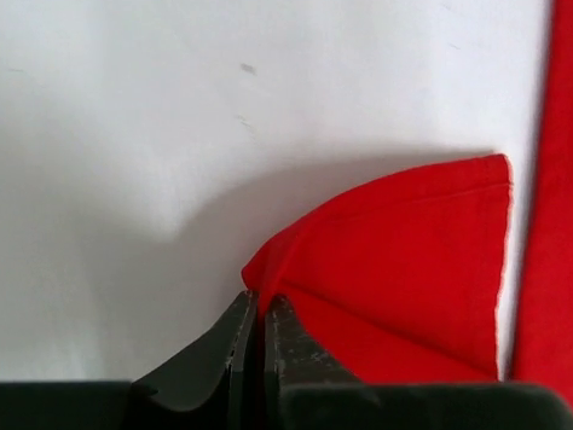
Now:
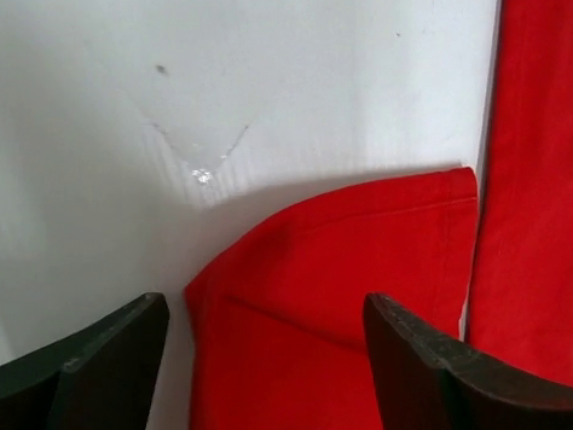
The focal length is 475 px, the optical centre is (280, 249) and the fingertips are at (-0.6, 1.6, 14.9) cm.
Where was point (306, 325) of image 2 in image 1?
[356, 310]
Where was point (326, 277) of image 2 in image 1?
[375, 262]
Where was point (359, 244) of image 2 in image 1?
[405, 230]
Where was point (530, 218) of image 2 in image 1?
out of view
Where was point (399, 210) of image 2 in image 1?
[443, 197]
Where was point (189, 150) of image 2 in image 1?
[263, 134]
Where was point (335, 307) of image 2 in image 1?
[383, 293]
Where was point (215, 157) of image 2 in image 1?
[285, 141]
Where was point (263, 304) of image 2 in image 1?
[317, 287]
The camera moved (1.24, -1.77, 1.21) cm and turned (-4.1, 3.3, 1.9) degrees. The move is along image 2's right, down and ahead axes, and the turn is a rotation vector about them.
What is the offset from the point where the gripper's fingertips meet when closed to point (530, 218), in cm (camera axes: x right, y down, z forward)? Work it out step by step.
In image 1: out of view, so can't triangulate
Depth: about 23.9 cm
Right of the camera = (x - centre x) * depth / focal length = (530 - 280) * 23.9 / 475 = 12.6 cm
Down from the camera = (y - centre y) * depth / focal length = (218 - 249) * 23.9 / 475 = -1.6 cm
From the fingertips = (right, down, depth) - fingertips = (12.6, -1.6, 23.9) - (-0.6, 1.6, 14.9) = (13.2, -3.2, 9.0) cm
Between the fingers? no
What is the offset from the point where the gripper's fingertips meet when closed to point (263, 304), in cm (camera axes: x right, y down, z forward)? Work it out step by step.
In image 1: (317, 287)
Lens distortion: small
With the camera's turn undone = (317, 287) rotated by (4.1, -3.3, -1.9) degrees = (290, 252)
Shift in y = 252 - 304 = -52 px
Pixels from centre = 252 - 249 = 3 px
Depth = (focal length * move down - pixels from centre * move ahead) / shift = (475 * (-1.77) - 3 * 1.21) / (-52) = (-840.75 - 3.63) / (-52) = -844.38 / (-52) = 16.2 cm
Right of the camera = (x - centre x) * depth / focal length = (263 - 280) * 16.2 / 475 = -0.6 cm
Down from the camera = (y - centre y) * depth / focal length = (304 - 249) * 16.2 / 475 = 1.9 cm
From the fingertips = (right, down, depth) - fingertips = (-0.6, 1.9, 16.2) - (-0.6, 1.6, 14.9) = (0.0, 0.3, 1.3) cm
Between the fingers? maybe
